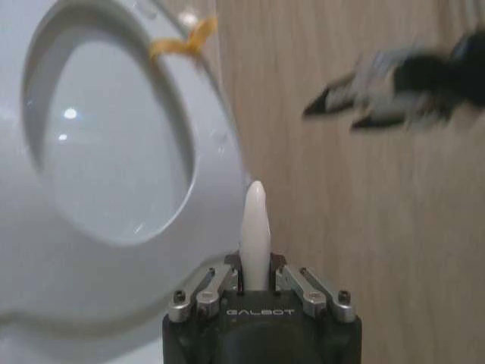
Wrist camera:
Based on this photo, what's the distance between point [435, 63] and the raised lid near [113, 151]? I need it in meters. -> around 0.387 meters
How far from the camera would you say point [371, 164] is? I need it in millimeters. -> around 527 millimeters
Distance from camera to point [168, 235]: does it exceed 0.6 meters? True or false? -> false
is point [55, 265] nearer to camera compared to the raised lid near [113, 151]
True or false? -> true
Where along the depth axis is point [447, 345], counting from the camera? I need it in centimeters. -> around 41.4 centimeters
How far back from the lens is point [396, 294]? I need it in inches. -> around 18.7 inches
